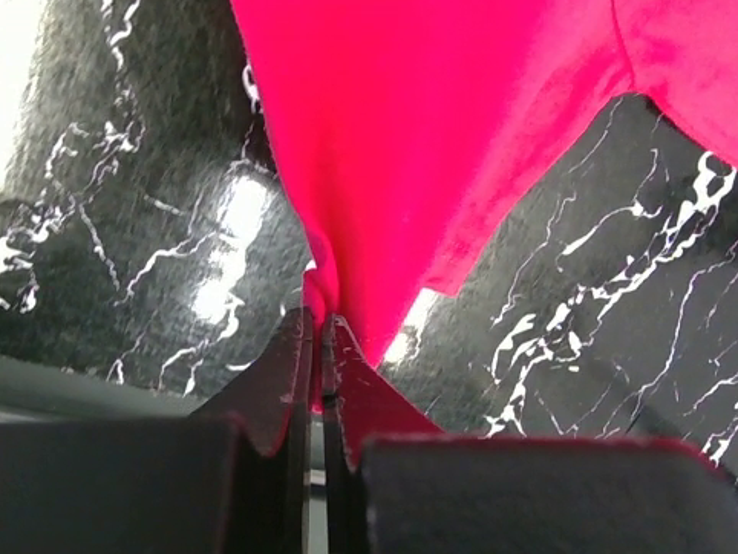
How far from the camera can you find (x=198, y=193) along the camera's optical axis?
0.217 m

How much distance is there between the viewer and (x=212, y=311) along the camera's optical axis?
9.45 inches

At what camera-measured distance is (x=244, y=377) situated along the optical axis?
0.333 ft

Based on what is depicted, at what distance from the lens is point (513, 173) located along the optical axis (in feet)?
0.800

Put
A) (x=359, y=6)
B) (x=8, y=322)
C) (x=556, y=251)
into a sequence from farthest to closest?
(x=556, y=251) → (x=8, y=322) → (x=359, y=6)

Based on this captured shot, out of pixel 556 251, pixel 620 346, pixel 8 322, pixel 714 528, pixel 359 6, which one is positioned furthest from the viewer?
pixel 620 346

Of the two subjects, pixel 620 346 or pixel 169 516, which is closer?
pixel 169 516

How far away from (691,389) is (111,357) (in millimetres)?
304

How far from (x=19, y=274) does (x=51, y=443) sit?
0.210m

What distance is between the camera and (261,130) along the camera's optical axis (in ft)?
0.702

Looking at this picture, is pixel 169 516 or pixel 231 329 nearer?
pixel 169 516

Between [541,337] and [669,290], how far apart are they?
0.232 feet

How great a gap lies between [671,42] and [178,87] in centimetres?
19.3

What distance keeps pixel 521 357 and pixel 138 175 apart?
0.642 ft

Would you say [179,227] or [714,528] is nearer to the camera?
[714,528]

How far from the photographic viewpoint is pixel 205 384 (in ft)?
0.835

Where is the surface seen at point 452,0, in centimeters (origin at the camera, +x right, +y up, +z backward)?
(2.8, 9.2, -19.7)

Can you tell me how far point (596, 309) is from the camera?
0.979 ft

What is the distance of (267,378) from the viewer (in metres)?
0.101

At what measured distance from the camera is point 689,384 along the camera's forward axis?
34.2 centimetres

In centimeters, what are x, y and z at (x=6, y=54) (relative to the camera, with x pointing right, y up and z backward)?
(-11.6, 7.1, -17.9)

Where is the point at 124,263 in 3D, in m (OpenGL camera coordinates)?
(-0.093, 0.005, -0.221)

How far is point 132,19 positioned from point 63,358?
133 millimetres
